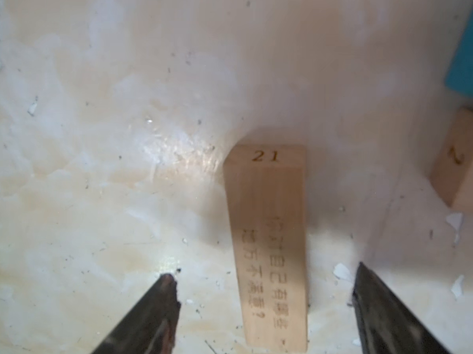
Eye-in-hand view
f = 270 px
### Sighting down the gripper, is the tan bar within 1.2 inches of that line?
yes

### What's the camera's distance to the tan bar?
around 3.5 inches

